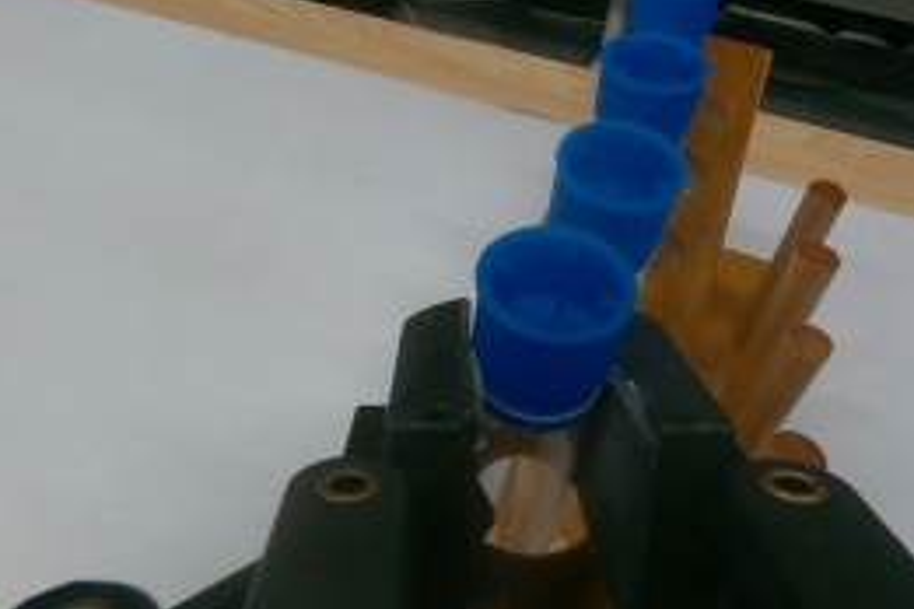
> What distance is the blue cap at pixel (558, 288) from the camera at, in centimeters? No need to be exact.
about 8 cm
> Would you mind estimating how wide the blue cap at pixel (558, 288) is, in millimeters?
about 15 mm
